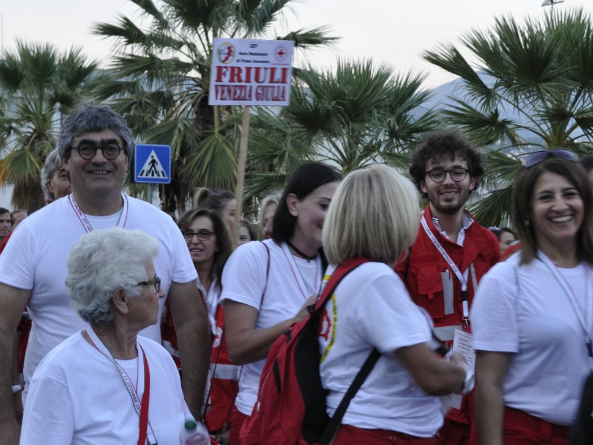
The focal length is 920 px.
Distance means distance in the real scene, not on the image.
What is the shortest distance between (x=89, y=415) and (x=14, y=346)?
4.10 feet

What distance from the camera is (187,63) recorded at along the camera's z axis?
17766 mm

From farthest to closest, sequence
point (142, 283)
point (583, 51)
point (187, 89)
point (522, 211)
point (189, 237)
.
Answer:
point (187, 89), point (583, 51), point (189, 237), point (522, 211), point (142, 283)

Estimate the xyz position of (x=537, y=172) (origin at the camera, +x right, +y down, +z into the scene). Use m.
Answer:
(0.92, -0.19, 3.52)

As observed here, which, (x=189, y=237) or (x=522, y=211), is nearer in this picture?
(x=522, y=211)

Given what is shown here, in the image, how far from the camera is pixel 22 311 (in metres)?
3.60

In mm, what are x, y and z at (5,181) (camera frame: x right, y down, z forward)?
(-6355, -894, 20173)

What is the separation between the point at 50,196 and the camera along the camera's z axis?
5674mm

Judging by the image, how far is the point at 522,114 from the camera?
11.6 metres

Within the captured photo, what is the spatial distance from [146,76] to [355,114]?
5395mm

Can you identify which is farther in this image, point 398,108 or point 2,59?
point 2,59

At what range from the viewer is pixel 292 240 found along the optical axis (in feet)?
13.4

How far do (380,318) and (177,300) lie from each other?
4.05ft

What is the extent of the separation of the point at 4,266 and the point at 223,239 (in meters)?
2.33

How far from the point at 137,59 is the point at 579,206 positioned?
49.9 ft

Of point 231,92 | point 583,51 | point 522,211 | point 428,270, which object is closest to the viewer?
point 522,211

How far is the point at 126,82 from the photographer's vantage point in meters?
18.0

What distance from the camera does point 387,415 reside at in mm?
2981

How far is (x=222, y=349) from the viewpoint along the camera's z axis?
4.84m

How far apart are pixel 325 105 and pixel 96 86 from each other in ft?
19.9

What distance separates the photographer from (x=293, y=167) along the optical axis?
14258 millimetres

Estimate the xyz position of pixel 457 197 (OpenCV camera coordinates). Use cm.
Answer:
(79, -12, 453)
